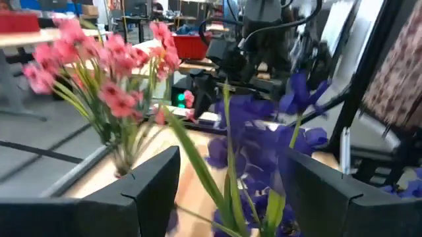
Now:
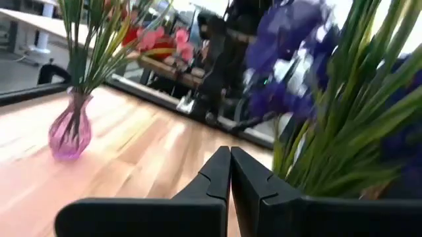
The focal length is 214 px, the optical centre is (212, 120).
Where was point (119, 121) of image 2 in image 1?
hidden
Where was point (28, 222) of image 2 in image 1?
out of view
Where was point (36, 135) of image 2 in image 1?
hidden
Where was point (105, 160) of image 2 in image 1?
hidden
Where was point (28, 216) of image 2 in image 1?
out of view
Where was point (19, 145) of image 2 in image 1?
hidden
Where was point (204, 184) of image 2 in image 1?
on the gripper
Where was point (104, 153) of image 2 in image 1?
hidden
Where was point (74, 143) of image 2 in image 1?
hidden
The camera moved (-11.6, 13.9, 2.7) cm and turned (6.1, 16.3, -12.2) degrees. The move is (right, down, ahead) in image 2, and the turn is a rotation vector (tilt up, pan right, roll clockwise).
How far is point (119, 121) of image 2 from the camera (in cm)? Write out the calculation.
Match in image 1: hidden, so can't triangulate
Depth ≈ 53.3 cm
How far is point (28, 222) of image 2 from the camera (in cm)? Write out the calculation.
Match in image 1: out of view, so can't triangulate
Depth ≈ 23.3 cm
